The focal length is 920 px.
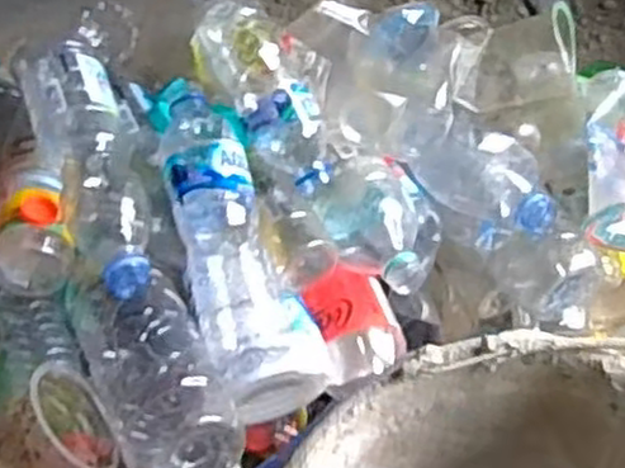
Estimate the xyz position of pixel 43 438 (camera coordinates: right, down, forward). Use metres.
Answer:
(-0.181, 0.137, 0.627)

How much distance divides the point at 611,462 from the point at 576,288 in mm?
269

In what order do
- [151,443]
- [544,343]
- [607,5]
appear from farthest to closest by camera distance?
1. [607,5]
2. [151,443]
3. [544,343]

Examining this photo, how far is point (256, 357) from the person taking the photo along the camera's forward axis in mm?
682

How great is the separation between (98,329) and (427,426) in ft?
0.948

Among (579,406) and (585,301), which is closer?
(579,406)

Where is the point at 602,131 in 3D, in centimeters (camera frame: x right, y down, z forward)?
(27.9, -9.9, 87.7)

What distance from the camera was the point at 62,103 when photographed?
717 mm

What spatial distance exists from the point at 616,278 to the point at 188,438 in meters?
0.461

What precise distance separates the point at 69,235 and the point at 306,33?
268mm

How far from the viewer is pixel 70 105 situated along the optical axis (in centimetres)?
72.0

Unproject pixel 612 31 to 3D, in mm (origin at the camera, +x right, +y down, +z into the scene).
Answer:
(523, -353, 1592)

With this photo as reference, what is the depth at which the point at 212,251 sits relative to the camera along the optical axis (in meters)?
0.725

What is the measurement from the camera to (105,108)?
73.9 centimetres

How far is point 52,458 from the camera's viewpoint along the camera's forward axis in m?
0.628

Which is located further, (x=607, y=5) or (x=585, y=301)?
(x=607, y=5)

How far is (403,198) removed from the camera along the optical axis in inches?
29.90

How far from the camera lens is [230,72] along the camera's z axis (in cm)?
76.7

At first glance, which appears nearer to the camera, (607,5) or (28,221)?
(28,221)

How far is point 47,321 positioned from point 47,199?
9.6 centimetres

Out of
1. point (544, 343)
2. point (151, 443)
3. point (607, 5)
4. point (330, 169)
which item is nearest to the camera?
point (544, 343)

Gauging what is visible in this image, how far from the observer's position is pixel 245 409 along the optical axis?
697 mm

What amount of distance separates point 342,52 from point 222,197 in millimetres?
219
